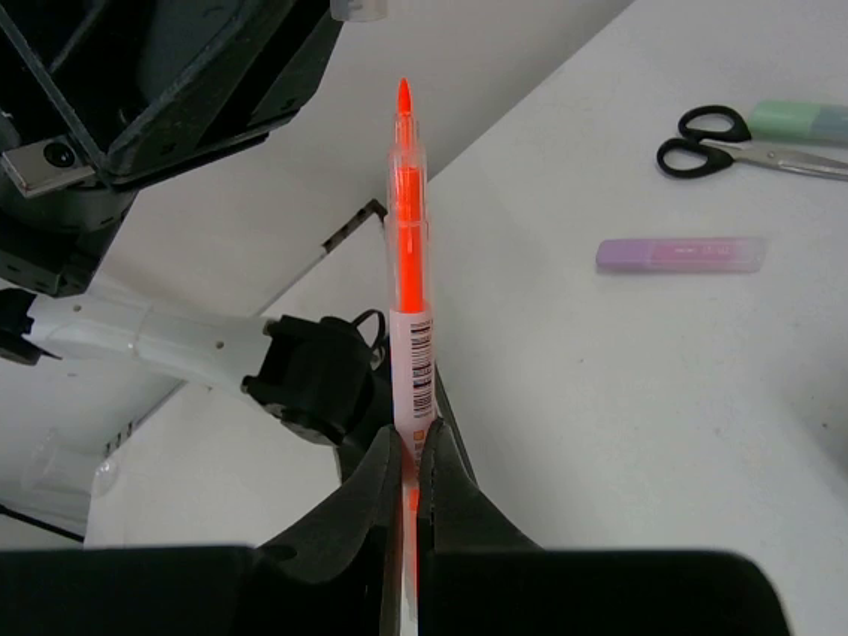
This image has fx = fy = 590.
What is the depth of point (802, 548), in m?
0.306
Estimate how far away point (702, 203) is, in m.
0.435
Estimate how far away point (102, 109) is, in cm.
13.1
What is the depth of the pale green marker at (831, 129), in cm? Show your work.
Physical size ≈ 2.3 cm
Endpoints: (830, 142), (833, 107)
Size in the image = √((833 − 830)² + (142 − 107)²) = 35 px
Distance from the camera = focal length × physical size / size in the image = 590 × 2.3 / 35 = 38.8 cm
